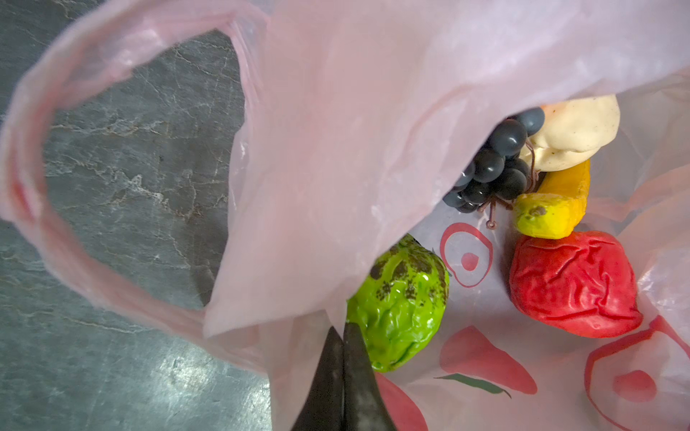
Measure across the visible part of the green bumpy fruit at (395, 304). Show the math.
Physical size ~ 4.0 cm
Opposite edges: (365, 281), (434, 334)
Size in the image = sqrt((434 - 365)**2 + (334 - 281)**2) = 87 px
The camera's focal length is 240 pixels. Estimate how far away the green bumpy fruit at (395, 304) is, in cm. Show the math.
Distance = focal length * physical size / size in the image = 240 * 4.0 / 87 = 11.0 cm
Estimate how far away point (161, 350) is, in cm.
12.9
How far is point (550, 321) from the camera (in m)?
0.164
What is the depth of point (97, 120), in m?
0.134
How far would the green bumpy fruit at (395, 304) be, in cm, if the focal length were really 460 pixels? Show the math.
Distance = focal length * physical size / size in the image = 460 * 4.0 / 87 = 21.1 cm
